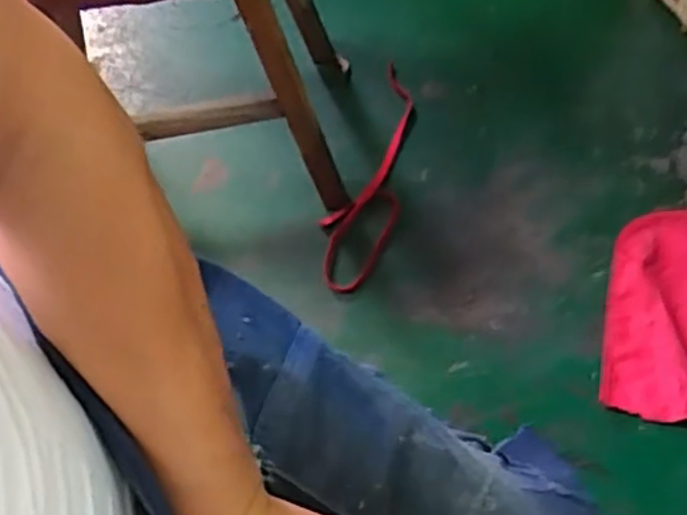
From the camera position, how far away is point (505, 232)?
106.4 cm

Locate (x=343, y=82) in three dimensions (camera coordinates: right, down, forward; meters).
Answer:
(-0.001, -0.262, 1.167)

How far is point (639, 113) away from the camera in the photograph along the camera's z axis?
3.770 feet

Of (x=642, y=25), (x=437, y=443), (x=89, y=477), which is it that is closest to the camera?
(x=89, y=477)

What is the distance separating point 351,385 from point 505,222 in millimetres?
652

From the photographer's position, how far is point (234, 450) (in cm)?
37.4

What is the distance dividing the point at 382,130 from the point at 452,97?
112mm

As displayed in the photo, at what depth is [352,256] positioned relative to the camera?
104.1 cm

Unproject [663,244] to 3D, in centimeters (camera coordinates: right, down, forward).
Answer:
(41.1, -1.5, 102.1)

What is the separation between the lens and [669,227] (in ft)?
3.360

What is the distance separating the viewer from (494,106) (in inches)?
44.94

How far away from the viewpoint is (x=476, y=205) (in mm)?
1083

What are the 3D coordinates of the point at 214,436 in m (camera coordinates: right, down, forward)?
(-0.062, 0.087, 0.366)

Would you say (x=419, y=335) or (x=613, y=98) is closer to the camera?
(x=419, y=335)

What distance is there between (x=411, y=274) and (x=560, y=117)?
331 mm

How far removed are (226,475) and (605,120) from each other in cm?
93.8

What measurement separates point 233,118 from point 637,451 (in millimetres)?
623

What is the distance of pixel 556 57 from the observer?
3.912 feet

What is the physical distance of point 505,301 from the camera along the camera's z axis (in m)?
1.006

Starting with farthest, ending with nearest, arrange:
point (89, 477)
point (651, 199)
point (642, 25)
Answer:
point (642, 25)
point (651, 199)
point (89, 477)

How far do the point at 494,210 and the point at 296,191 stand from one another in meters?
0.274

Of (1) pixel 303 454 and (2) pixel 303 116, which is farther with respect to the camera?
(2) pixel 303 116

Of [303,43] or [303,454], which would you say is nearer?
[303,454]
